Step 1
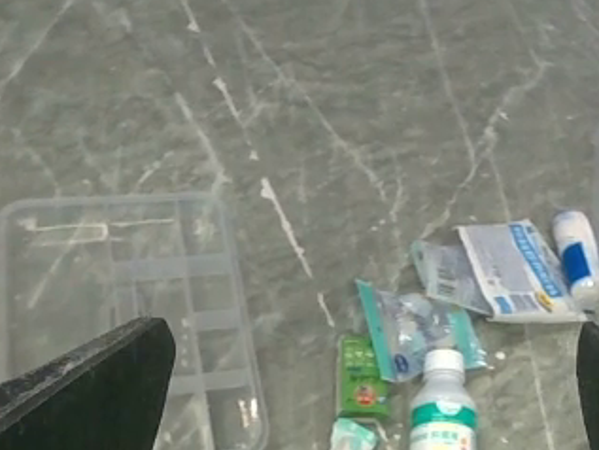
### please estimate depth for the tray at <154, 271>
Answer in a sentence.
The depth at the tray at <154, 271> is 552mm.

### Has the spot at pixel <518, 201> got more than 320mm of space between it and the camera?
Yes

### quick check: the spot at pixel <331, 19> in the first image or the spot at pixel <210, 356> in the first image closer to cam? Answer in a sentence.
Measured from the camera, the closer of the spot at pixel <331, 19> in the first image and the spot at pixel <210, 356> in the first image is the spot at pixel <210, 356> in the first image.

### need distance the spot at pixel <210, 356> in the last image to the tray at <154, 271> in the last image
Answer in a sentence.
The vector from the spot at pixel <210, 356> in the last image to the tray at <154, 271> in the last image has a length of 78mm.

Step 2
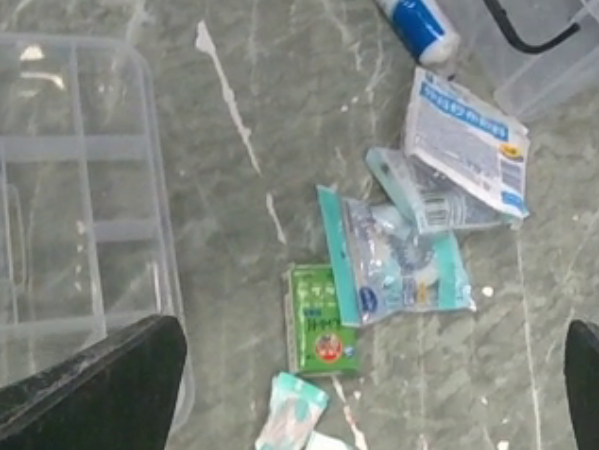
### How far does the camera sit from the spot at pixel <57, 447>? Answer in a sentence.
The distance between the lens and the spot at pixel <57, 447> is 102mm.

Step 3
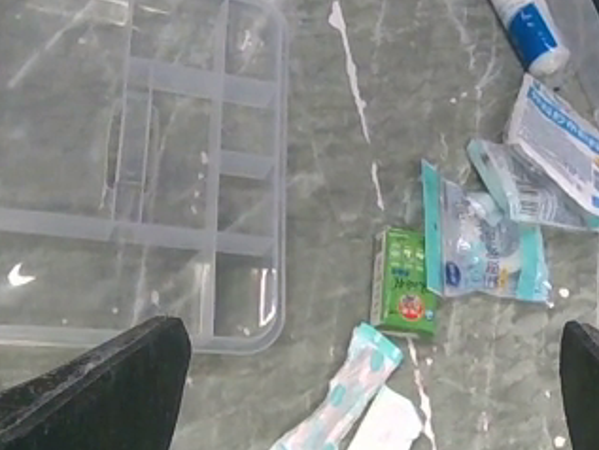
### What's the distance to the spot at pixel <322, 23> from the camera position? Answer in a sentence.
Measured from the camera, the spot at pixel <322, 23> is 472mm away.

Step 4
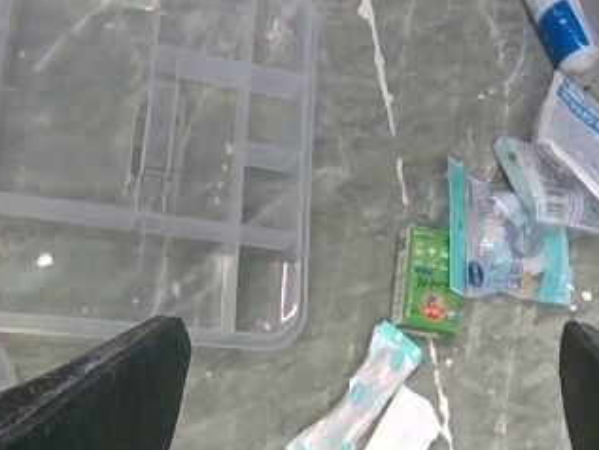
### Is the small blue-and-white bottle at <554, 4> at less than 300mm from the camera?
No

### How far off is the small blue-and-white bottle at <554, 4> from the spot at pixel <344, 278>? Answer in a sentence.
In the real scene, the spot at pixel <344, 278> and the small blue-and-white bottle at <554, 4> are separated by 241mm, point to point.

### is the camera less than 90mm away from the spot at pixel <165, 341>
No

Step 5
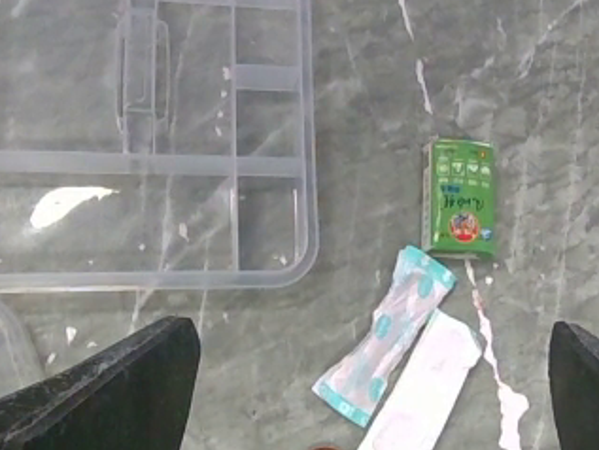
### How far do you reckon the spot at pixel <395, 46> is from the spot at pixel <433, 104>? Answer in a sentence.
Going straight from the spot at pixel <395, 46> to the spot at pixel <433, 104> covers 37mm.

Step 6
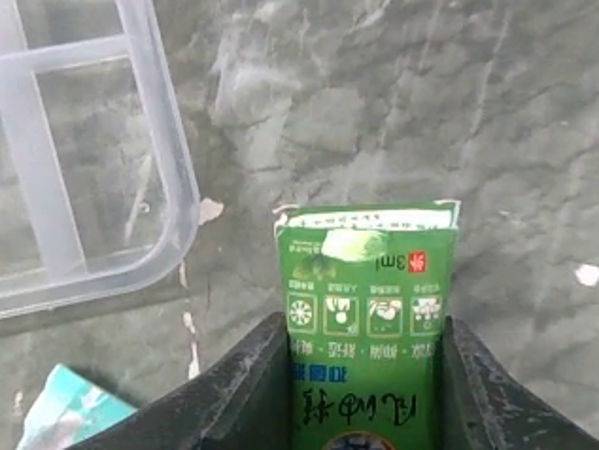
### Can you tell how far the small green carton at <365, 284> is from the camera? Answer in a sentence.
Along the camera's viewing axis, the small green carton at <365, 284> is 129mm out.

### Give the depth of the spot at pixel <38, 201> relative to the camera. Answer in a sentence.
From the lens, the spot at pixel <38, 201> is about 207mm away.

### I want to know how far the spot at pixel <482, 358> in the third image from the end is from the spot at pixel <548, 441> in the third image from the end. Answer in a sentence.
In the real scene, the spot at pixel <482, 358> in the third image from the end and the spot at pixel <548, 441> in the third image from the end are separated by 63mm, point to point.

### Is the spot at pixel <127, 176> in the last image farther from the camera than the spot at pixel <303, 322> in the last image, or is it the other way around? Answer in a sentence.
Between the spot at pixel <127, 176> in the last image and the spot at pixel <303, 322> in the last image, the more distant from the lens is the spot at pixel <127, 176> in the last image.

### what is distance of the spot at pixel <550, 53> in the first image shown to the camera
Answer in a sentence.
The distance between the lens and the spot at pixel <550, 53> in the first image shown is 791mm.

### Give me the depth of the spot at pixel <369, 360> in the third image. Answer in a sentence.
The depth at the spot at pixel <369, 360> in the third image is 393mm.

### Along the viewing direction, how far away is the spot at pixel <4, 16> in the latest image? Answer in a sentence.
The distance between the lens and the spot at pixel <4, 16> in the latest image is 202mm.

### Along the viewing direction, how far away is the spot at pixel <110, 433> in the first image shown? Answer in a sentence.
From the look of it, the spot at pixel <110, 433> in the first image shown is 124mm from the camera.

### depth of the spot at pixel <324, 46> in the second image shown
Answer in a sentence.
The depth of the spot at pixel <324, 46> in the second image shown is 477mm.

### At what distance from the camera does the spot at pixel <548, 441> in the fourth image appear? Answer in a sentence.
The range from the camera to the spot at pixel <548, 441> in the fourth image is 412mm.

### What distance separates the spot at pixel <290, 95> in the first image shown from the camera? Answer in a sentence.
The camera is separated from the spot at pixel <290, 95> in the first image shown by 680mm.

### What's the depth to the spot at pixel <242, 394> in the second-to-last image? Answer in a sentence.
The spot at pixel <242, 394> in the second-to-last image has a depth from the camera of 346mm.

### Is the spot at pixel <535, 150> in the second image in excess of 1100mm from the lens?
No

